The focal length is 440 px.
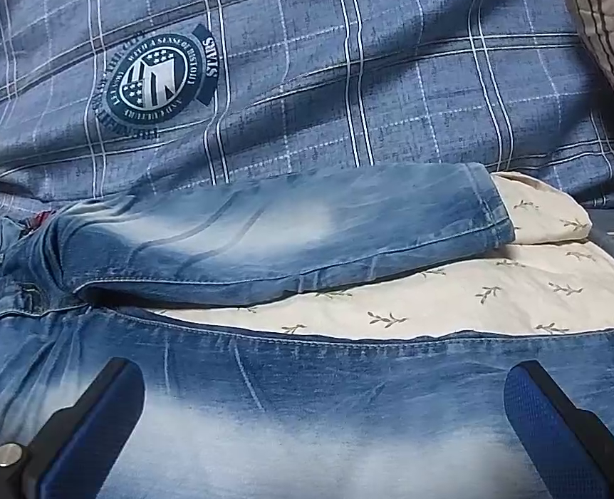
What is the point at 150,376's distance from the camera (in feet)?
0.831

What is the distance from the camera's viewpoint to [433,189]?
35.4 cm

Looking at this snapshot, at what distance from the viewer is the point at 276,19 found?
0.450 meters

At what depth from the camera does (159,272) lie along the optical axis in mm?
315

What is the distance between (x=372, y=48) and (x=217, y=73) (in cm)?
17.5

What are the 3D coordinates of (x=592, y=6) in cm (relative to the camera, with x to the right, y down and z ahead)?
(28.0, -23.7, 31.3)

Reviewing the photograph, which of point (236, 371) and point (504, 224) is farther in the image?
point (504, 224)

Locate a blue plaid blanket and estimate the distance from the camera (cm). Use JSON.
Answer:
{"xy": [313, 35], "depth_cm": 44.9}

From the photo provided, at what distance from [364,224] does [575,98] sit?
1.005ft

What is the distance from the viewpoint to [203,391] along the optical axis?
24.4cm

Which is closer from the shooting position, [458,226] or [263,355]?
[263,355]

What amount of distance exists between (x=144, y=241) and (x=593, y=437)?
343mm

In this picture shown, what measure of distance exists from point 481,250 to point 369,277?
88mm

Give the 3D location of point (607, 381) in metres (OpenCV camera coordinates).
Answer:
(0.164, 0.074, 0.191)

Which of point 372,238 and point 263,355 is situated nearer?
point 263,355

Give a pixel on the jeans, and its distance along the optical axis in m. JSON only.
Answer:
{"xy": [313, 442], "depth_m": 0.209}

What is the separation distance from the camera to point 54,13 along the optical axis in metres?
0.454

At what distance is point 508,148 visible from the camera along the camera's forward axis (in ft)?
1.410

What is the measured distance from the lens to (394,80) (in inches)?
17.56
